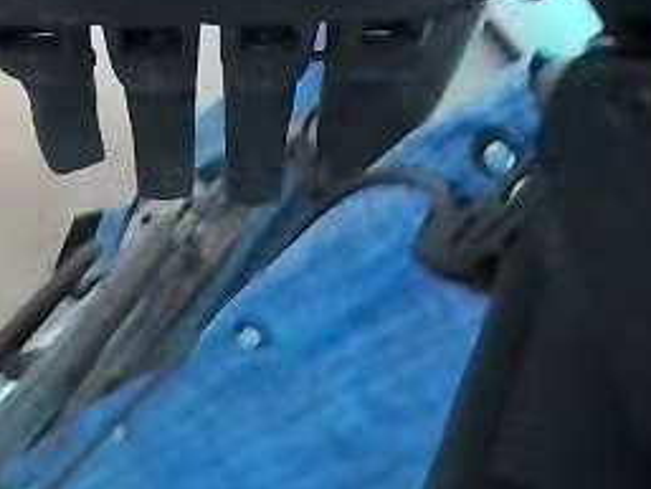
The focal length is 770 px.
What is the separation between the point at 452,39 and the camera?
10.8 centimetres

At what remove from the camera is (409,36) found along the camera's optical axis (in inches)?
4.03

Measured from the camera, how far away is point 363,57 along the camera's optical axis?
0.108 meters

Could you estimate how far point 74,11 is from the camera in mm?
76

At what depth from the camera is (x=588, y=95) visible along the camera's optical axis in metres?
0.061

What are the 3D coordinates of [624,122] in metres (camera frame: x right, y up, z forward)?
(0.021, 0.009, 0.059)

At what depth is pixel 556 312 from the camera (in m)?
0.073

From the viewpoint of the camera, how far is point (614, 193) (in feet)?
0.204

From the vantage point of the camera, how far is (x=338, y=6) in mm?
75

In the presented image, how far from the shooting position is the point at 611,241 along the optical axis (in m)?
0.064
